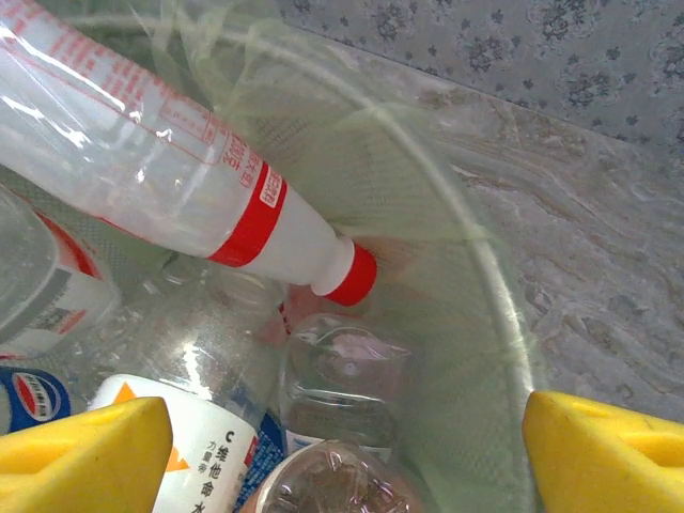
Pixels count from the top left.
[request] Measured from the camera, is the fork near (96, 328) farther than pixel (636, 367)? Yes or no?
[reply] I don't see any fork in this image.
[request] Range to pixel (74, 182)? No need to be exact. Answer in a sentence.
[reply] In camera coordinates, pixel (74, 182) has a depth of 13 cm.
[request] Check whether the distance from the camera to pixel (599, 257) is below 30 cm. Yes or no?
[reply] No.
